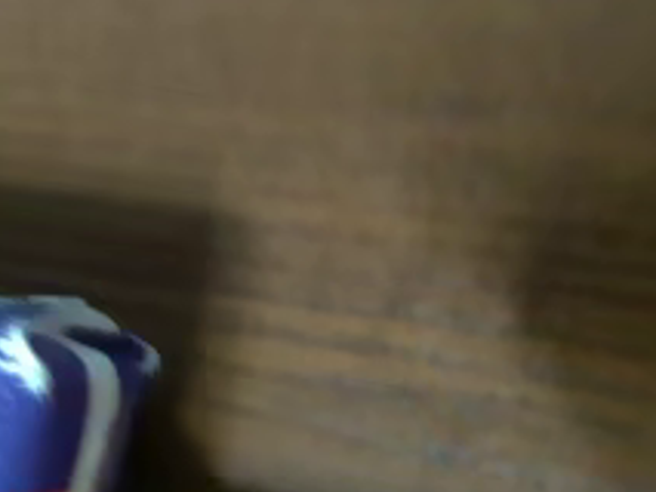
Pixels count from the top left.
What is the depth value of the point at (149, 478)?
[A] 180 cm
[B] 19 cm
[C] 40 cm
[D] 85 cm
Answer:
[B]
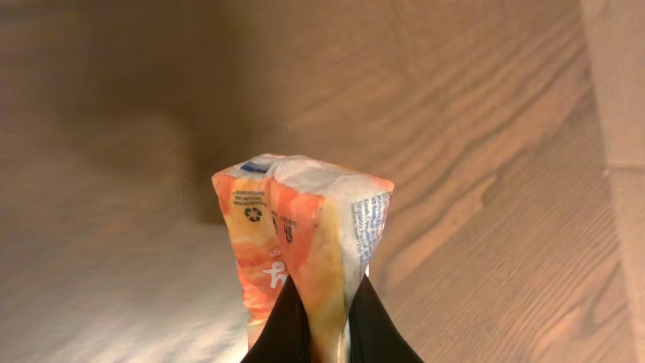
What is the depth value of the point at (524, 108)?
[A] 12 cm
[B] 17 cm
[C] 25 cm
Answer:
[C]
